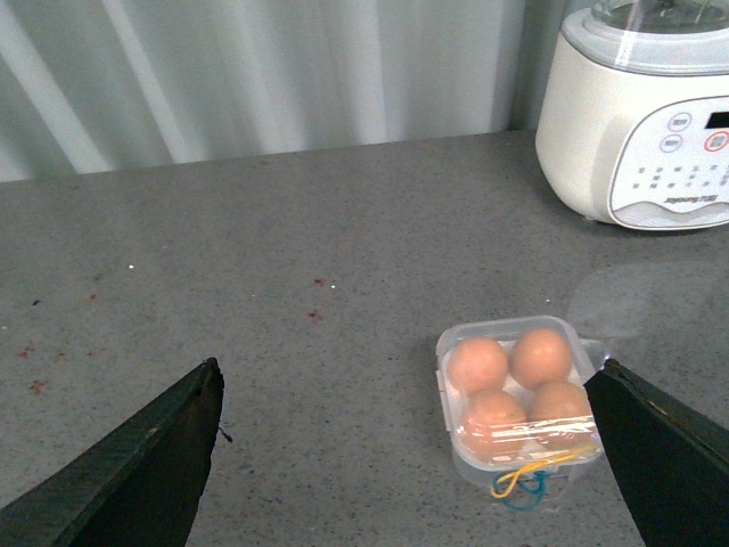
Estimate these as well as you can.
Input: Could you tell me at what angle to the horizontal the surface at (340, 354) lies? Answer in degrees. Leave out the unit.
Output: 0
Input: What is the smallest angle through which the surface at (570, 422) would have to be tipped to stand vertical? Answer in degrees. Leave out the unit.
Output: 75
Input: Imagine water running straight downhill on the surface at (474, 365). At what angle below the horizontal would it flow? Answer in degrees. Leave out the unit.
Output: 15
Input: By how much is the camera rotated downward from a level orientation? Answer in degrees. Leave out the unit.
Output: 41
